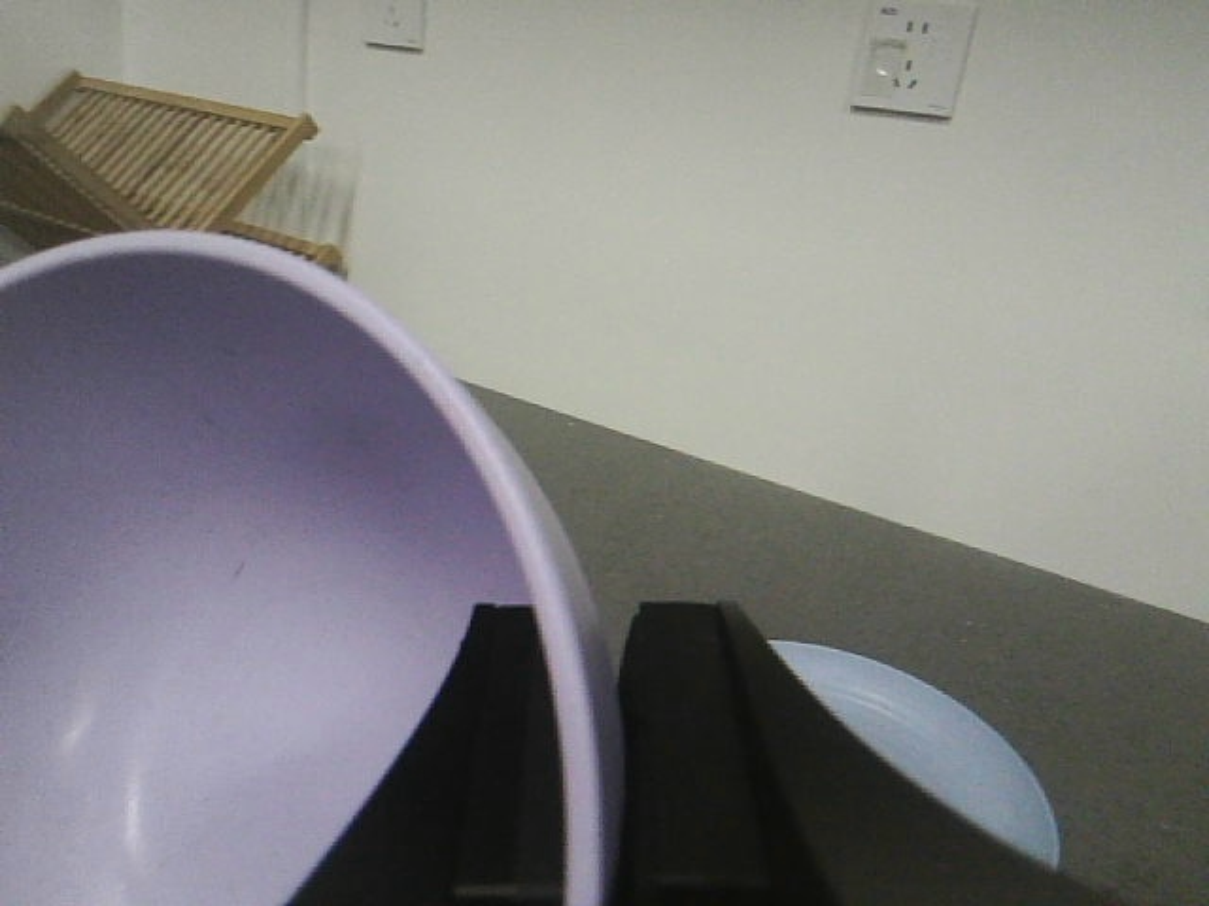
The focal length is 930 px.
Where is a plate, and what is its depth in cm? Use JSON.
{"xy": [900, 716], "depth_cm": 57.9}
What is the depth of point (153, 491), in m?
0.157
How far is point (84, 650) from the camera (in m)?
0.160
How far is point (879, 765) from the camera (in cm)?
7.9
